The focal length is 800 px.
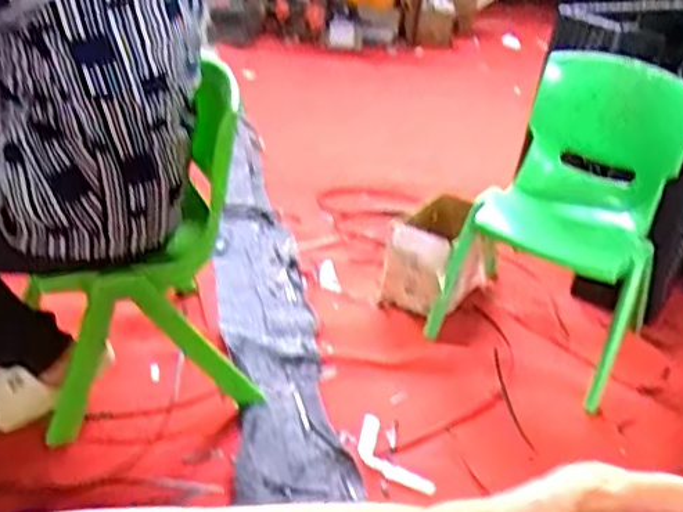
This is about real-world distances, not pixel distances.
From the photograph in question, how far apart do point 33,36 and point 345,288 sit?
2.863ft

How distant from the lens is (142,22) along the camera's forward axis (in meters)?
1.061

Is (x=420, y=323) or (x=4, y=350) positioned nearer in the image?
(x=4, y=350)

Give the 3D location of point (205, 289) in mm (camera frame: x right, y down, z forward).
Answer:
(-250, 63, 1482)

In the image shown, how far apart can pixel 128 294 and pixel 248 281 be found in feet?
1.609

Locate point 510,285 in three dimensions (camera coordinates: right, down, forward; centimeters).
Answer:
(39.1, 6.9, 186.3)

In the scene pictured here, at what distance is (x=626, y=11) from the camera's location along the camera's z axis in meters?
2.098

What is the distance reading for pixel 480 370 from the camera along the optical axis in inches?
56.31

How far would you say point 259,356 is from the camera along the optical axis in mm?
1364

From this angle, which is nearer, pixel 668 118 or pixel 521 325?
pixel 668 118

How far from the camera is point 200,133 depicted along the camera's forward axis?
1.172 m

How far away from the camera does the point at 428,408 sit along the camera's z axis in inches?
52.92

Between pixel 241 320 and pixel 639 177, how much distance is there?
76.3 cm

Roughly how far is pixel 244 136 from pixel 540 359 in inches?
41.64

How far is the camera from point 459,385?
4.572 feet

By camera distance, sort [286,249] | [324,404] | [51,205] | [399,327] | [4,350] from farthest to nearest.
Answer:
[286,249] → [399,327] → [324,404] → [4,350] → [51,205]

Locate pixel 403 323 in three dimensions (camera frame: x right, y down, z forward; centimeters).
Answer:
(11.9, 12.8, 153.5)

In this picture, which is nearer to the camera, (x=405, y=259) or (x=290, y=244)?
(x=405, y=259)

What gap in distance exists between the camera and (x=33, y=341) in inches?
45.72

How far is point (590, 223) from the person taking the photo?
1467 mm

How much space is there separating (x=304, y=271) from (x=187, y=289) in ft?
0.886

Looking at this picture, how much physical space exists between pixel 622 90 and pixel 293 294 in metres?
0.718

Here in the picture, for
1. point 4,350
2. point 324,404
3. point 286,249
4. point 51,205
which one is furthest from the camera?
point 286,249
